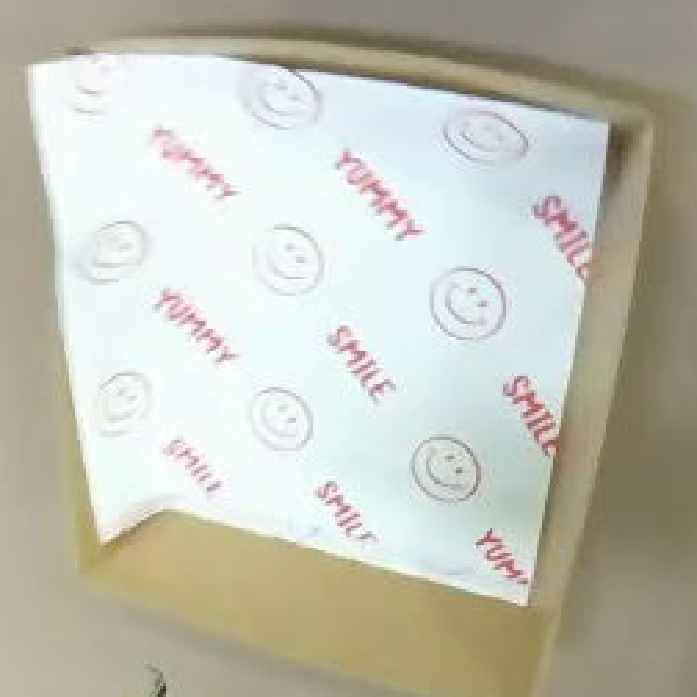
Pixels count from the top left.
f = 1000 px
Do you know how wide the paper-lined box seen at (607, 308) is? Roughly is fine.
It measures about 5 in.
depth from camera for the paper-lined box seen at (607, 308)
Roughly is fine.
Roughly 9 in from the viewpoint.
